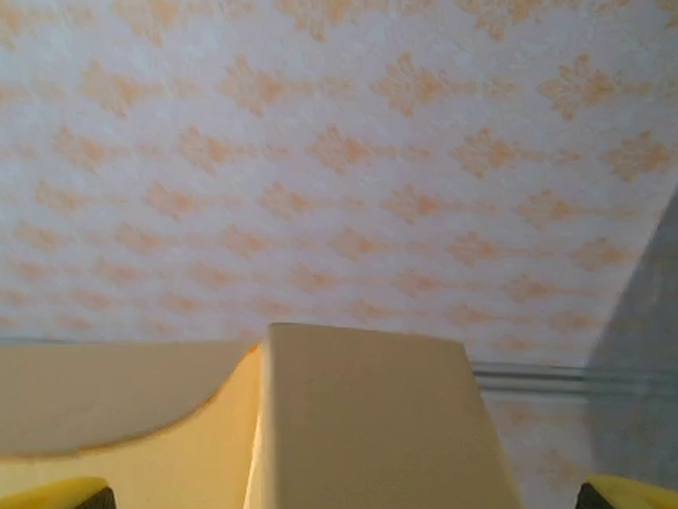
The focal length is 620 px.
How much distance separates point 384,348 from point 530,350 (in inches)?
28.76

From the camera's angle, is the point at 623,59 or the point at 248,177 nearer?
the point at 623,59

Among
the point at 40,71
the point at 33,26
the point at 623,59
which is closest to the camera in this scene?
the point at 623,59

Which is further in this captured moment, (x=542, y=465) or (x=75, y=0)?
(x=542, y=465)

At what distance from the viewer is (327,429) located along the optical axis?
10.3cm

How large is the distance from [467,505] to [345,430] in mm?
23

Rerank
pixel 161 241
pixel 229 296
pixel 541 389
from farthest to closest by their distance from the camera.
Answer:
pixel 541 389, pixel 229 296, pixel 161 241

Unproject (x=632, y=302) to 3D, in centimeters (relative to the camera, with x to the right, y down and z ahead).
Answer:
(29.3, 4.8, 61.2)

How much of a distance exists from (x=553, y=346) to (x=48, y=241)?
0.634 m

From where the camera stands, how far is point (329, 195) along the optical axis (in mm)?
593

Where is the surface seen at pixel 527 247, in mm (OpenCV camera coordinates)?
(189, -7, 621)

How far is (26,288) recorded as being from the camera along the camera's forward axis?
829mm

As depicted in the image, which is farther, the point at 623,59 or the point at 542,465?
the point at 542,465

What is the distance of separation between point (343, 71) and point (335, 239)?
8.67 inches

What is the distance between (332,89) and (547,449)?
1.889ft

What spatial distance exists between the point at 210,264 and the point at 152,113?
0.236m

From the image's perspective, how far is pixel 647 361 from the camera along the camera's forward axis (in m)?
0.563

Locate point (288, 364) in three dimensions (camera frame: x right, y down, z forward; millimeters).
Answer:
(-9, 20, 113)

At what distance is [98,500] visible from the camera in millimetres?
85

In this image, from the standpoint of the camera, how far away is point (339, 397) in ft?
0.358

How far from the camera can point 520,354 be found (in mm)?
820

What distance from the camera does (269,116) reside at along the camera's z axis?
1.693 feet

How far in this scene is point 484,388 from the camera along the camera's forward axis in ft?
2.795
